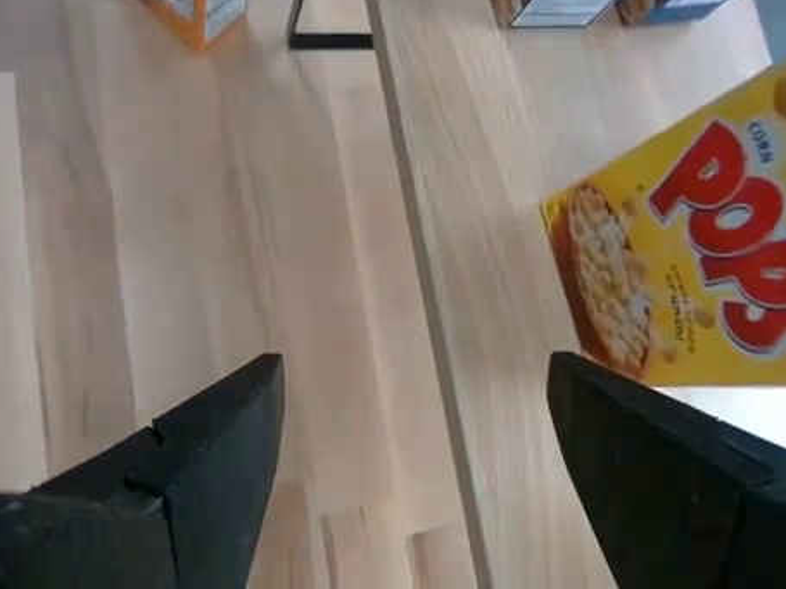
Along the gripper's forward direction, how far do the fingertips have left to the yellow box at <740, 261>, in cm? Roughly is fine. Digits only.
4
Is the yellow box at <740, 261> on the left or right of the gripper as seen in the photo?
right
